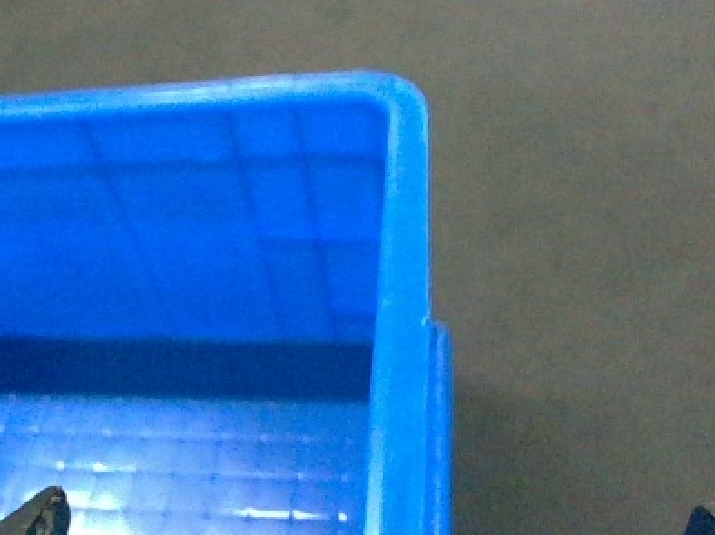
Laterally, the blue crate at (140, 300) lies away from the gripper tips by 9.8 centimeters left.
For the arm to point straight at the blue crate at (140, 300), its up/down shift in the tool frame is 10.7 centimeters down.
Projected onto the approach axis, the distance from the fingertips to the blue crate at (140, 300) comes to 27.3 centimeters.
